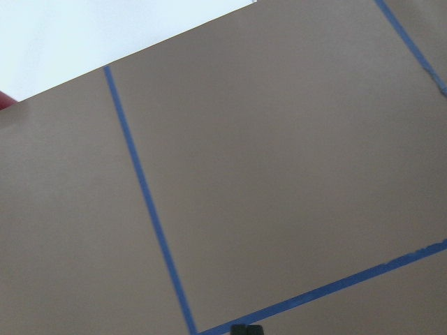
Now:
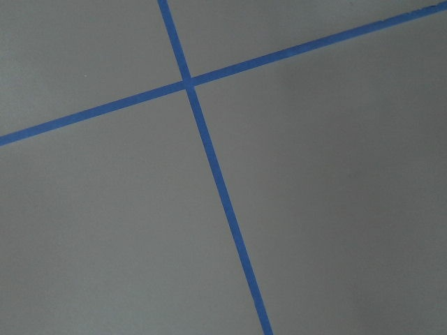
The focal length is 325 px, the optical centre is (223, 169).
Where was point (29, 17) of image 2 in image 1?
[19, 290]
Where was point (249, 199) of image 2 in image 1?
out of view
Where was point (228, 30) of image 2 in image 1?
[194, 296]
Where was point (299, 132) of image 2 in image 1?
out of view
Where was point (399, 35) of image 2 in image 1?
[371, 293]
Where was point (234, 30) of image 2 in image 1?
[200, 296]
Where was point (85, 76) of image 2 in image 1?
out of view
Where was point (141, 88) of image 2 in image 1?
out of view
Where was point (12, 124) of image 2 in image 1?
out of view
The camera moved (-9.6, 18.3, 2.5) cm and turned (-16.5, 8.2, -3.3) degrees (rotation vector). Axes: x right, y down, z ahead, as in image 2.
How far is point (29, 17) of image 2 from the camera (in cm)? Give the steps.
Match in image 1: (19, 290)
Lens distortion: small
Without the rotation = (19, 290) rotated by (16.5, -8.2, 3.3) degrees = (-42, 185)
Disparity in y = 185 - 17 = 168 px
Pixels from centre = 185 - 169 = 16 px
Depth = (focal length * move down - pixels from centre * move ahead) / disparity = (325 * 18.3 - 16 * 2.5) / 168 = (5947.5 - 40) / 168 = 5907.5 / 168 = 35.2 cm
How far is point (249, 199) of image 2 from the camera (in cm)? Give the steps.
Match in image 1: out of view, so can't triangulate
Depth ~ 35.4 cm
